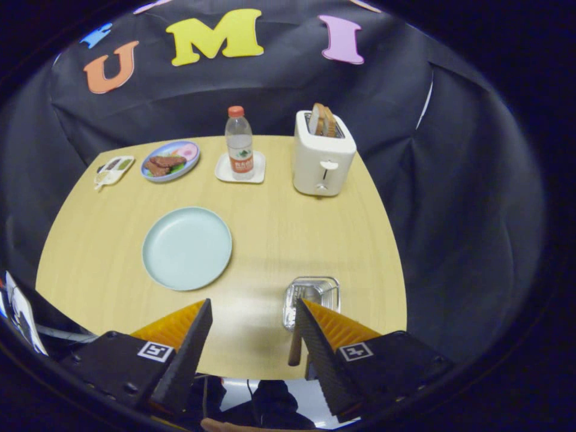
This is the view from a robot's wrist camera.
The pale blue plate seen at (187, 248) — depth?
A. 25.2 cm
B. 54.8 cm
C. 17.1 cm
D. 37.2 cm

D.

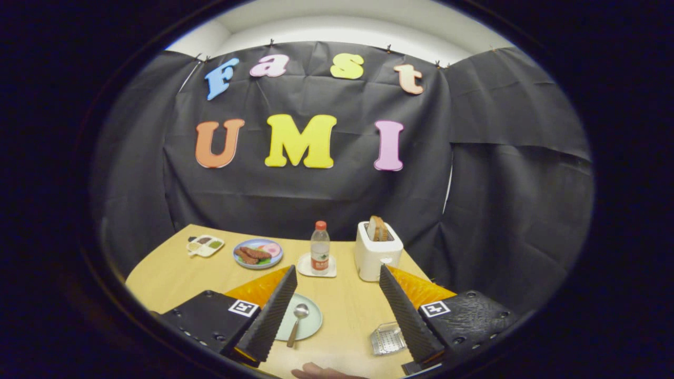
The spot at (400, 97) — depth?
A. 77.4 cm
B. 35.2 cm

A.

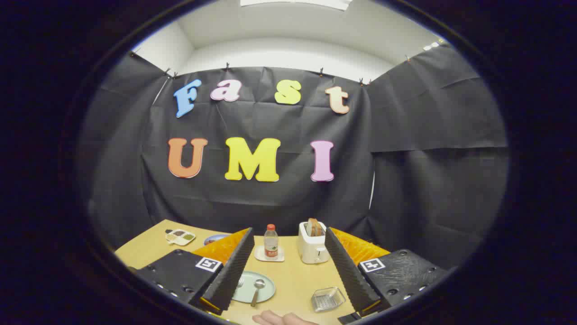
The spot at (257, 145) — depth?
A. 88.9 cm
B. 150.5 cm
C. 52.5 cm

A.

